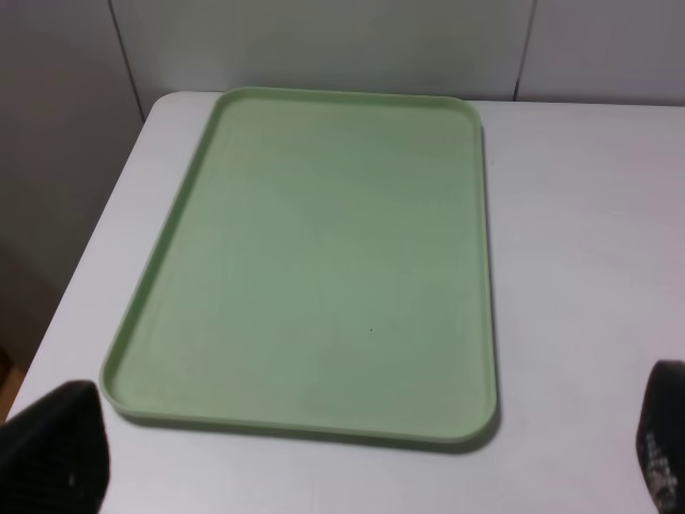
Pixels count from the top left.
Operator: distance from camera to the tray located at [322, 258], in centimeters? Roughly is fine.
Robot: 53 cm.
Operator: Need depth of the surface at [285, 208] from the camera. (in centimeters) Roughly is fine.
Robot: 57 cm.
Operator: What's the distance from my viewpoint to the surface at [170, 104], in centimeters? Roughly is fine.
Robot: 68 cm.
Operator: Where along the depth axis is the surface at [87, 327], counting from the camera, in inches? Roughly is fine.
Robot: 19 in.
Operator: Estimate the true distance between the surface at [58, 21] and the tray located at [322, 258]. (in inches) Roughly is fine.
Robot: 13 in.
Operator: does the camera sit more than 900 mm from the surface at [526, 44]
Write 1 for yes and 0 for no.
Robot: 0
